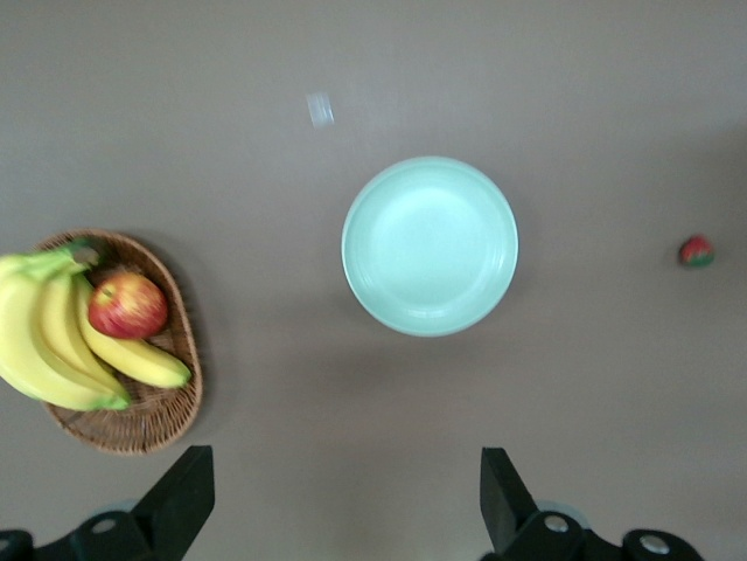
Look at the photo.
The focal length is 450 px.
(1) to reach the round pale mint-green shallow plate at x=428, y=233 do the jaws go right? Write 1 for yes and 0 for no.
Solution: 1
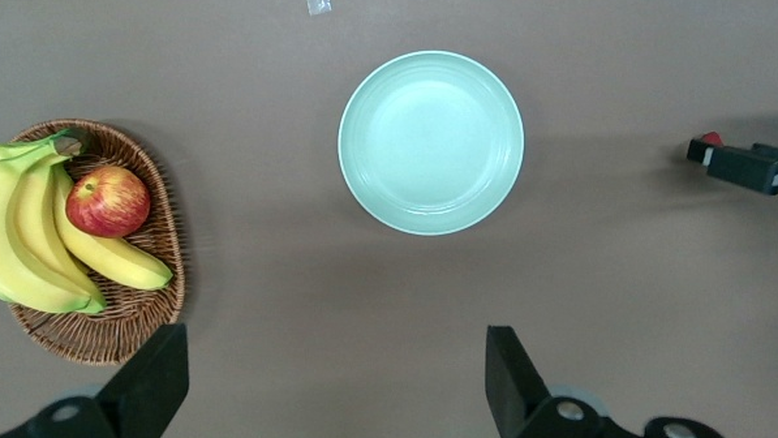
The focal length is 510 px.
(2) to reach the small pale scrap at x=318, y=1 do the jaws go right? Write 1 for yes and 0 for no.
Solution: 0
